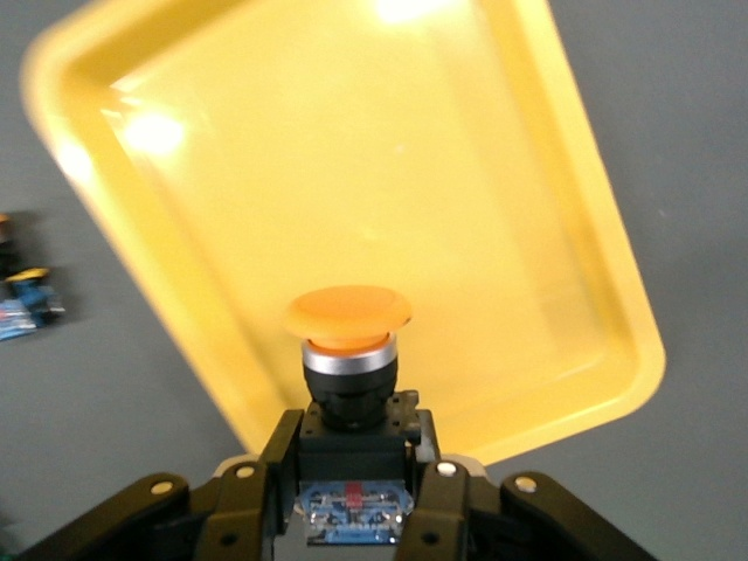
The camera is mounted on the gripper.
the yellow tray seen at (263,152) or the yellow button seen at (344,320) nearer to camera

The yellow button

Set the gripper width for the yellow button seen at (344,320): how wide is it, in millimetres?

Approximately 39 mm

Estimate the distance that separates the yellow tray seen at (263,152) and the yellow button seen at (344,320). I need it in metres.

Approximately 0.171 m

